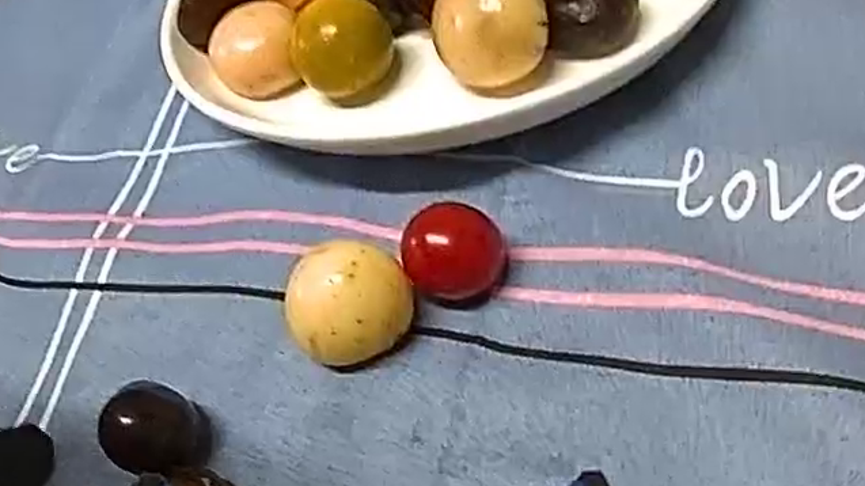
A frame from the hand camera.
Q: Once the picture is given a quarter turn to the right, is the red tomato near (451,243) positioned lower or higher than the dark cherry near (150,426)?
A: lower
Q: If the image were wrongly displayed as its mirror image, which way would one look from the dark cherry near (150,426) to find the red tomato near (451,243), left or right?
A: left
